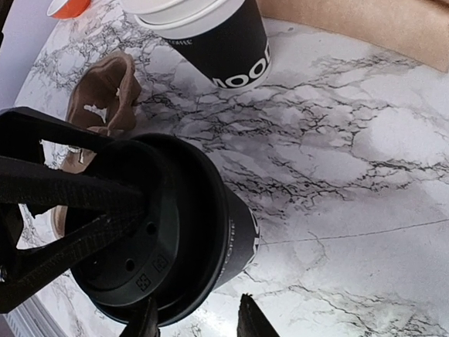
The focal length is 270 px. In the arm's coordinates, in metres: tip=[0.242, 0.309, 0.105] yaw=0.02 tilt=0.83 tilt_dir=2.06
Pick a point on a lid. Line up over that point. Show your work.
Lid: at (158, 8)
Going straight down, the gripper lands at: (198, 310)
Error right in the image ≈ -0.014 m
Error up in the image ≈ 0.146 m
Image right, in the arm's axes = (cos(yaw), sin(yaw)) = (cos(0.02), sin(0.02)) = (1.000, 0.020)
Image up, in the arm's axes = (-sin(yaw), cos(yaw)) = (-0.020, 1.000)
Move = error right × image right + error up × image up = -0.014 × (1.000, 0.020) + 0.146 × (-0.020, 1.000) = (-0.017, 0.146) m
Target = tip + move = (0.242, 0.309) + (-0.017, 0.146) = (0.225, 0.455) m
Length of the move = √((-0.017)² + 0.146²) = 0.147 m
Already lined up (within 0.02 m)? 0.147 ≥ 0.02, so no
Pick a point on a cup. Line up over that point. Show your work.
Cup: at (214, 28)
Going straight down, the gripper lands at: (198, 310)
Error right in the image ≈ 0.005 m
Error up in the image ≈ 0.151 m
Image right, in the arm's axes = (cos(yaw), sin(yaw)) = (cos(0.02), sin(0.02)) = (1.000, 0.020)
Image up, in the arm's axes = (-sin(yaw), cos(yaw)) = (-0.020, 1.000)
Move = error right × image right + error up × image up = 0.005 × (1.000, 0.020) + 0.151 × (-0.020, 1.000) = (0.002, 0.151) m
Target = tip + move = (0.242, 0.309) + (0.002, 0.151) = (0.244, 0.460) m
Length of the move = √(0.002² + 0.151²) = 0.151 m
Already lined up (within 0.02 m)? 0.151 ≥ 0.02, so no
